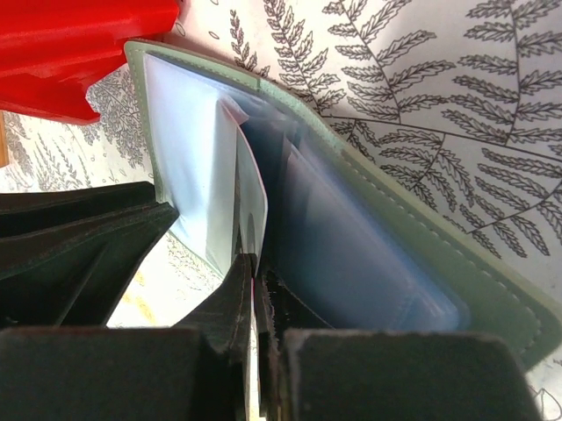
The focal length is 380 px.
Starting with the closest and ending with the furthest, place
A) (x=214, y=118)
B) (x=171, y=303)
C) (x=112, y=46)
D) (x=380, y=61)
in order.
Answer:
(x=380, y=61), (x=112, y=46), (x=214, y=118), (x=171, y=303)

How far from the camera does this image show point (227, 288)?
0.103 m

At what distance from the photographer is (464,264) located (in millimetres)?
102

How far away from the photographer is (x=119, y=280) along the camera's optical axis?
17.6cm

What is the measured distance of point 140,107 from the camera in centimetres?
16.3

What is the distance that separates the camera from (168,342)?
0.106 feet

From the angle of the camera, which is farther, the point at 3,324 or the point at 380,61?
the point at 3,324

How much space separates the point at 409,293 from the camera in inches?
4.35

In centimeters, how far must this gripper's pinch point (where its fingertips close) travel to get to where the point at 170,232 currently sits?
8.2

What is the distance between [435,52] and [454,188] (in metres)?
0.033

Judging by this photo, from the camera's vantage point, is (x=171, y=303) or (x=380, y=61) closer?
(x=380, y=61)

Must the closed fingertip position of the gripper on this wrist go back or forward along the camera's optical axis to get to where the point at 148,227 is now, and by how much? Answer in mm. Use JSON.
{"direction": "forward", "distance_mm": 28}

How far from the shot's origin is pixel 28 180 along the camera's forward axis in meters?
0.376

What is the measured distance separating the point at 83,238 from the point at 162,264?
0.094 m

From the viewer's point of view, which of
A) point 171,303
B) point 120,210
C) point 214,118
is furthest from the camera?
point 171,303

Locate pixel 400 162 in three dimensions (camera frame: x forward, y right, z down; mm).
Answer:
(105, 32, -13)

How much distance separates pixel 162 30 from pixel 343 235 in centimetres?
9.4

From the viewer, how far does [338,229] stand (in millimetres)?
120

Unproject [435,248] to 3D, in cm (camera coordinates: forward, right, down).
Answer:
(10.6, 4.2, 1.0)

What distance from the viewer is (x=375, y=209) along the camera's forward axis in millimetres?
113

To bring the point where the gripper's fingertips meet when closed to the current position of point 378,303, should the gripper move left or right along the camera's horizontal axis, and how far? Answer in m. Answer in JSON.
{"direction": "right", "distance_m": 0.040}

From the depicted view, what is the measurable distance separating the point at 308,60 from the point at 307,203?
0.044 meters

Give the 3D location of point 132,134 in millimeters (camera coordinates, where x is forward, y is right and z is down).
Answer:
(194, -78, -40)

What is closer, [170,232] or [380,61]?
[380,61]

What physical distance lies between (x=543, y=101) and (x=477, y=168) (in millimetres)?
19

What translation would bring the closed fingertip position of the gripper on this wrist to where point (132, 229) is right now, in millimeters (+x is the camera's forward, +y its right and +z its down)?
(19, -58, -11)
